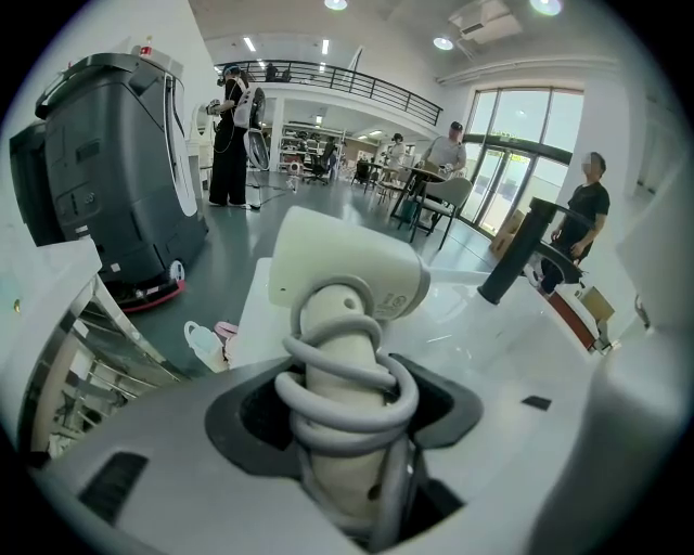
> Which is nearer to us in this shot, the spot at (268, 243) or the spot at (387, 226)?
the spot at (268, 243)
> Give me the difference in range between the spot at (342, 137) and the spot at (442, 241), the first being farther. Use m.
2.46 m
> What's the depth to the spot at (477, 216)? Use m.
3.64 m
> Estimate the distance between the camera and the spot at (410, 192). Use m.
2.02 m
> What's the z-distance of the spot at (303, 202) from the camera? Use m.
2.04 m
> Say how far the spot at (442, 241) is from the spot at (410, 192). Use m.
0.85 m
